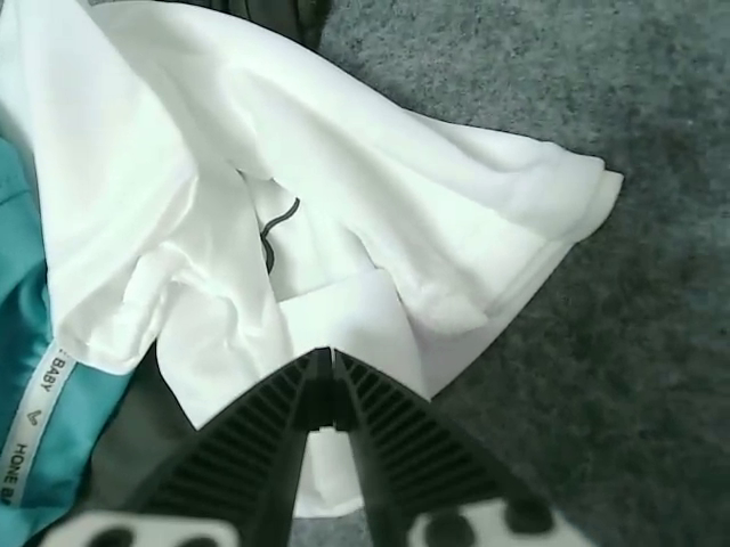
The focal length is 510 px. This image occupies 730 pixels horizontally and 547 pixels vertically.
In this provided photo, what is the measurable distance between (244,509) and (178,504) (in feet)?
0.035

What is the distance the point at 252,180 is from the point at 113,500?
0.395ft

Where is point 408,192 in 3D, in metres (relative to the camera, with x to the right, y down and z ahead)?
(0.014, -0.026, 0.163)

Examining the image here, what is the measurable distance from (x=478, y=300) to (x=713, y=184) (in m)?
0.077

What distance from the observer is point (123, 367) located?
14.7cm

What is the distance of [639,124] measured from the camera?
0.163 metres

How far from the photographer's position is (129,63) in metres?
0.144

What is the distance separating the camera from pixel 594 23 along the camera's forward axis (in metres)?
0.176

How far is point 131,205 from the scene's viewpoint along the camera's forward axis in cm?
14.1

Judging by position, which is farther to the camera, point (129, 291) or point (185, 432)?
point (185, 432)

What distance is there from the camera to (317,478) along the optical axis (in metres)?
0.134

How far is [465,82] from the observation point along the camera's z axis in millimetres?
185

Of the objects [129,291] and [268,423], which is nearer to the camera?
[268,423]

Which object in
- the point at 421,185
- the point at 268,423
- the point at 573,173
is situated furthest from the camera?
the point at 421,185

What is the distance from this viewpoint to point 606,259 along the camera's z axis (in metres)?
0.155

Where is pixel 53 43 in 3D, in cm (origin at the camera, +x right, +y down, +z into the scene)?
(-8.7, -6.5, 14.5)

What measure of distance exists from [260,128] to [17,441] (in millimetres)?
131

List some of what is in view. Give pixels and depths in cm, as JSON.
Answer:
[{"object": "white shirt", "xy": [343, 228], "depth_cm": 15.0}]
